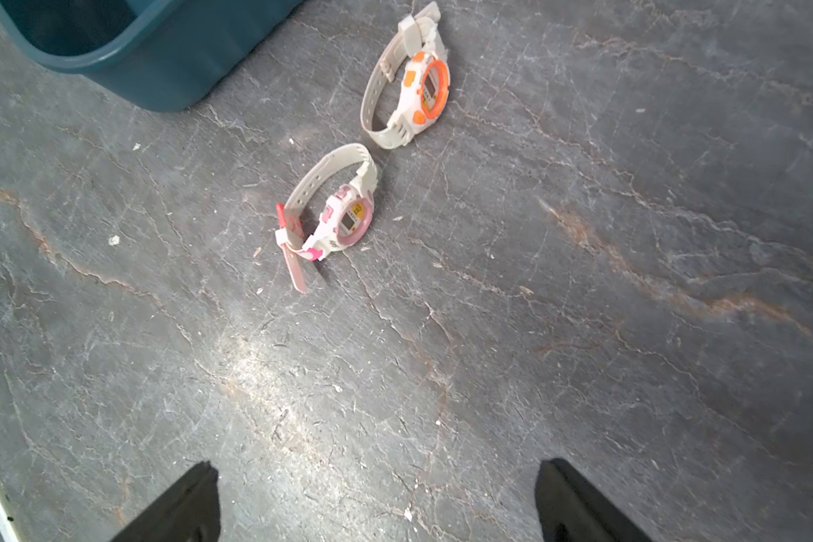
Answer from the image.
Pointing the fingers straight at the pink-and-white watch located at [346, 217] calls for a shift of 2 cm left and 3 cm up.
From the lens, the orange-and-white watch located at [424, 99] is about 18 cm away.
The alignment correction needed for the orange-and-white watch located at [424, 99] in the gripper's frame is 2 cm right and 9 cm up.
